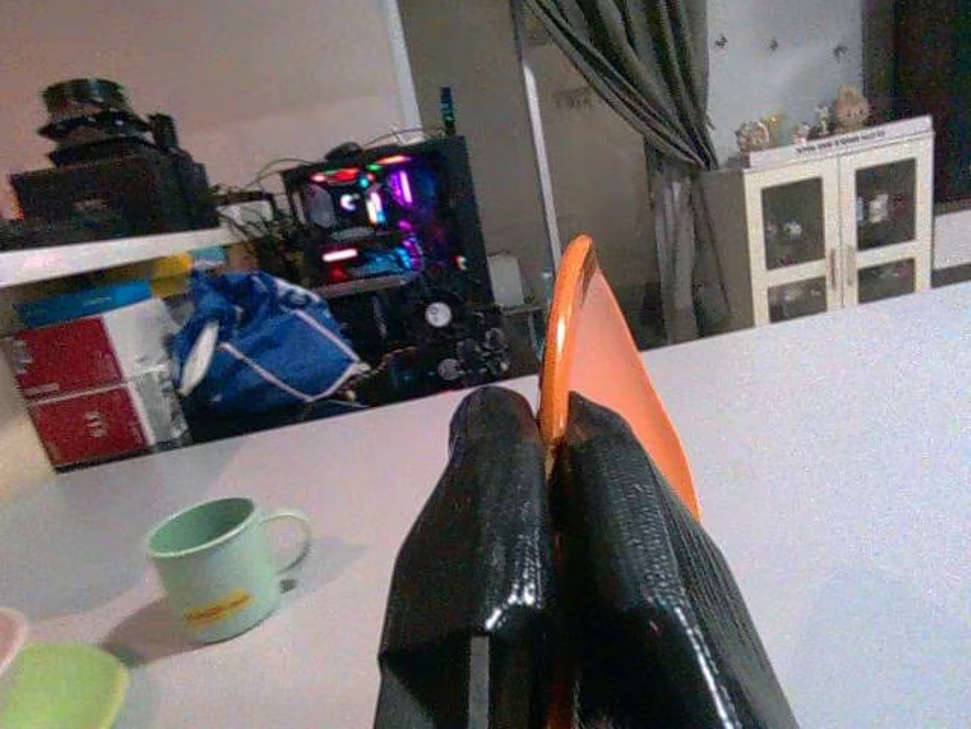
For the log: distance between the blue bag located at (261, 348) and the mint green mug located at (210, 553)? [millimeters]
597 mm or so.
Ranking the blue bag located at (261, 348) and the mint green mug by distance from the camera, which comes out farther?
The blue bag is further.
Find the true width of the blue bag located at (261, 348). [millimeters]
260 mm or so.
